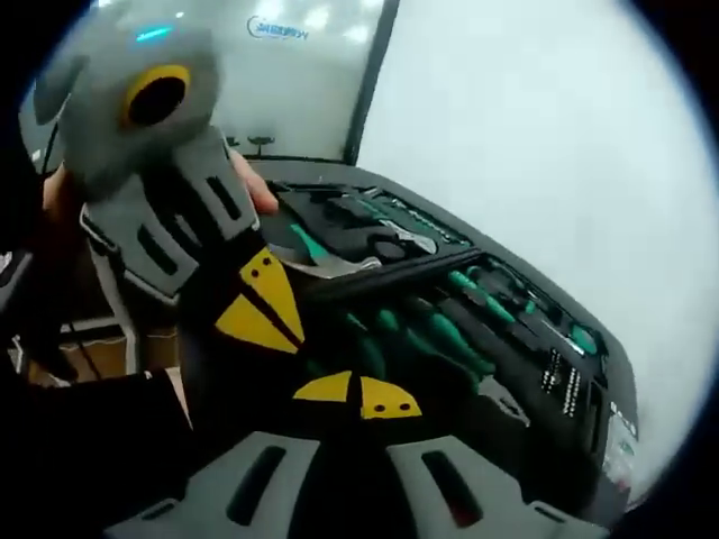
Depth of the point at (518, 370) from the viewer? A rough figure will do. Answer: roughly 0.15 m
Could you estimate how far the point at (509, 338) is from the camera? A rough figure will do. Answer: roughly 0.19 m
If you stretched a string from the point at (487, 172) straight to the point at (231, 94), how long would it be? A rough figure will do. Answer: roughly 0.90 m
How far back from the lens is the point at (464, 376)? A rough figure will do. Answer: roughly 0.14 m
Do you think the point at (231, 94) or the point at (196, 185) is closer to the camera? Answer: the point at (196, 185)
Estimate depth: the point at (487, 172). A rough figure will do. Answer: roughly 0.56 m
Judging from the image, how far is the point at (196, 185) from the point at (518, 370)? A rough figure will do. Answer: roughly 0.26 m
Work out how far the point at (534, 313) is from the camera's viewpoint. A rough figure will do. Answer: roughly 0.24 m
